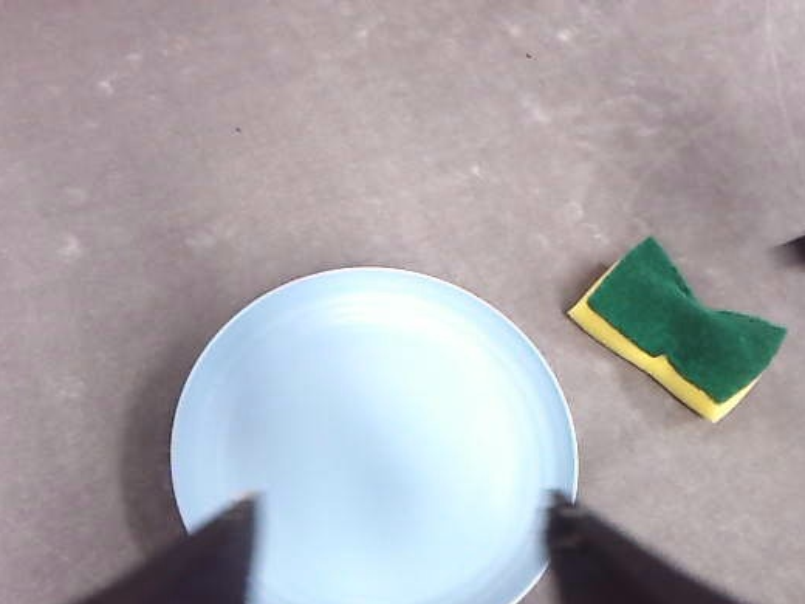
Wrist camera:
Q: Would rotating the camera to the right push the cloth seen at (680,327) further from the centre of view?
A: No
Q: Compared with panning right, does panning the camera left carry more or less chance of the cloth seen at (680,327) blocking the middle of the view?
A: Less
